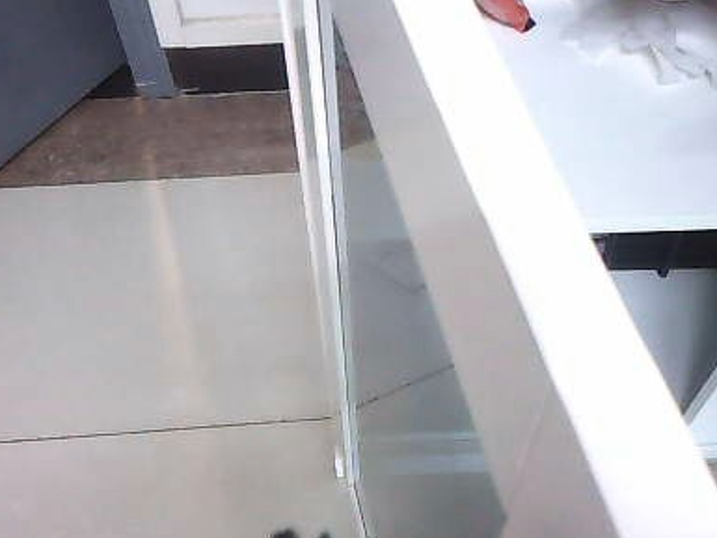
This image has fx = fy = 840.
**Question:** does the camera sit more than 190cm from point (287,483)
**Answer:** no

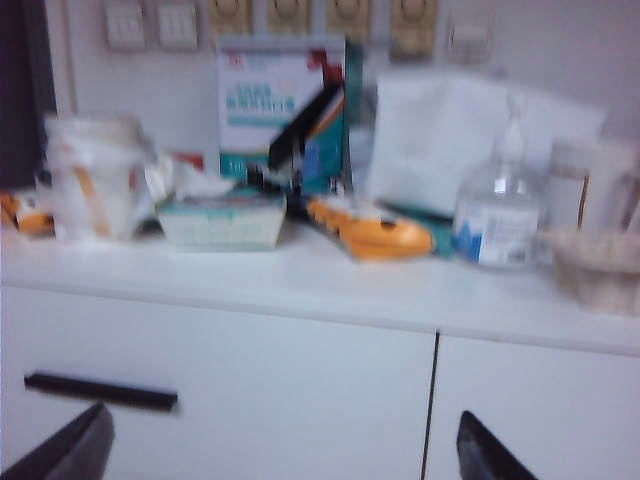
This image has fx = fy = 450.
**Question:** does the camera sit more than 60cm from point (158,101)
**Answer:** yes

